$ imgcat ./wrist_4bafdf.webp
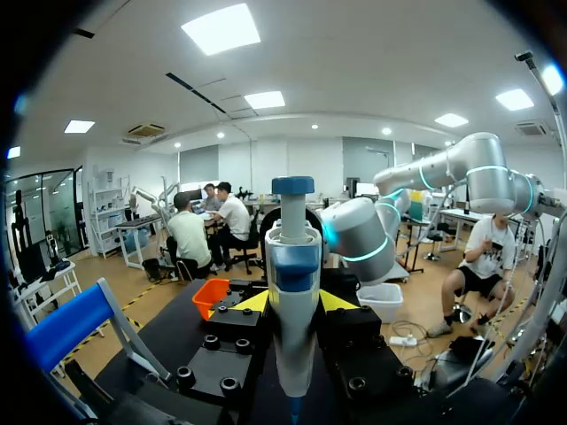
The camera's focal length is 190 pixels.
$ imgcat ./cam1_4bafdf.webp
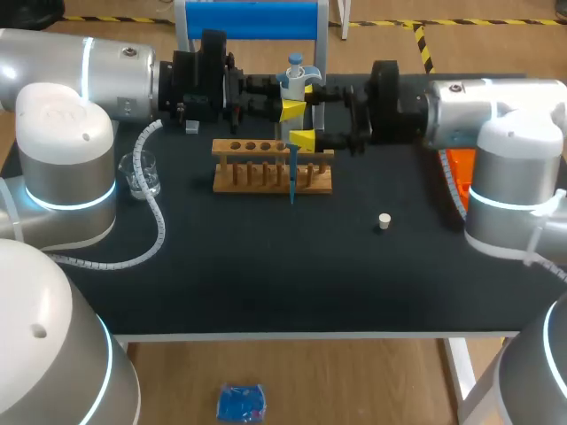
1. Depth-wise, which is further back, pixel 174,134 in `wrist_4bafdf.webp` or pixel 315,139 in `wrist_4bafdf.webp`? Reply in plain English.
Pixel 315,139 in `wrist_4bafdf.webp` lies farther out.
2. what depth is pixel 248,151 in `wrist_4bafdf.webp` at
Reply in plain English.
Roughly 5.18m.
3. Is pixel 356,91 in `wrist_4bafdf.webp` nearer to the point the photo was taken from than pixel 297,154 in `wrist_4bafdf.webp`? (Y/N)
Y.
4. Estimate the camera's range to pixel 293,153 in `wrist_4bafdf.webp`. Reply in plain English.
Its depth is about 5.10m.
